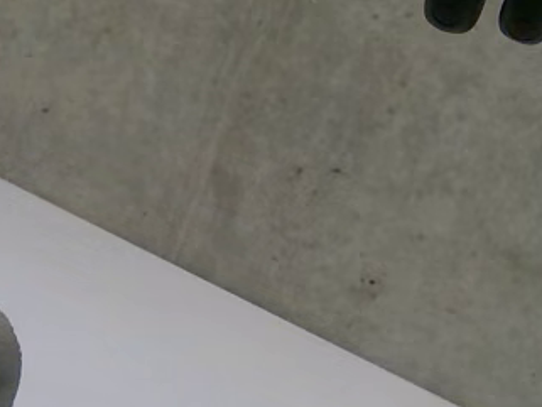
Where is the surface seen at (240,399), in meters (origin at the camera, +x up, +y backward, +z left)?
(-0.157, -0.527, 0.024)

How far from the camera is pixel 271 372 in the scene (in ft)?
1.925

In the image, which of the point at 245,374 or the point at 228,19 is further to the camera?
the point at 228,19

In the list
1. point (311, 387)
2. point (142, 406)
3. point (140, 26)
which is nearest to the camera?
point (142, 406)

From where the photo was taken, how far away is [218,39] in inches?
27.37

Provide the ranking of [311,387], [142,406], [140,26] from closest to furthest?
1. [142,406]
2. [311,387]
3. [140,26]

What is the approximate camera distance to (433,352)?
26.23 inches

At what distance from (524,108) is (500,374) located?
0.254 meters

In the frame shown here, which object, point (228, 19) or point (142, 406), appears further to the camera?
point (228, 19)

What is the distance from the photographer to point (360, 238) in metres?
0.675

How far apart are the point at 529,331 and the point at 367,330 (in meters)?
0.155

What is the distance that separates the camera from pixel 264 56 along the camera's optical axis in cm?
68.3

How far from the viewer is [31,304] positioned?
0.541m

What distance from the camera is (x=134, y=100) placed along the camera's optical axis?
0.733 m

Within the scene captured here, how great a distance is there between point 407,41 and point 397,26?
0.017 m

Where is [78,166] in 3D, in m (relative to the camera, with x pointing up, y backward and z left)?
(0.043, -0.765, 0.223)

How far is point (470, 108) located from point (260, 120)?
20.6 centimetres

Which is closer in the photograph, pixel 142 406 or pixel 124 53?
pixel 142 406

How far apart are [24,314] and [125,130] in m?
0.278

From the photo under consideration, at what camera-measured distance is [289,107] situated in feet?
2.234

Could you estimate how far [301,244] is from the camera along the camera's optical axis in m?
0.695

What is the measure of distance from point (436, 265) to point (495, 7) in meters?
0.245

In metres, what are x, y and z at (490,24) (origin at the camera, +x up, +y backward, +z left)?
(0.162, -0.615, -0.199)
